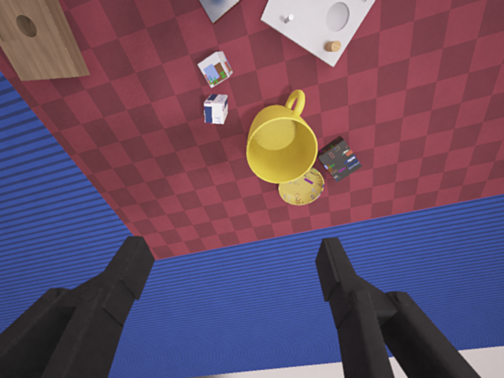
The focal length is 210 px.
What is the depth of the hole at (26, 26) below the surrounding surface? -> Approx. 21mm
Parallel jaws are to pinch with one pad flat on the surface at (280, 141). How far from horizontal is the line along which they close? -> Approx. 90°
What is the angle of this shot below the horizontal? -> Approx. 57°
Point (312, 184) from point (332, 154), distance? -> Approx. 79mm
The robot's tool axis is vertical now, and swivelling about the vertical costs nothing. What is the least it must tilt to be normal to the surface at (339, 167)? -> Approx. 0°
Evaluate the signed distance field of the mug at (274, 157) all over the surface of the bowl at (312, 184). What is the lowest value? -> Approx. 32mm
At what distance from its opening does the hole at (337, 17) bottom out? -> Approx. 7mm
